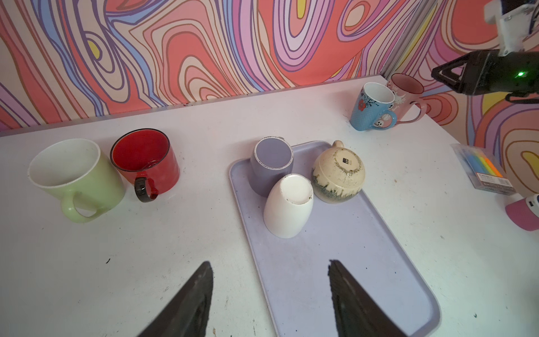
Q1. If a cloth were dragged sideways across the view toward the right, which would be the final one it met, the handle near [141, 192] or the purple mug near [272, 157]?
A1. The purple mug

Q2. Suppose a hand passes sideways just in front of the lens, blocking the handle earlier than the white mug near [289, 202]. From which side, left or right, did it enter?
A2. Left

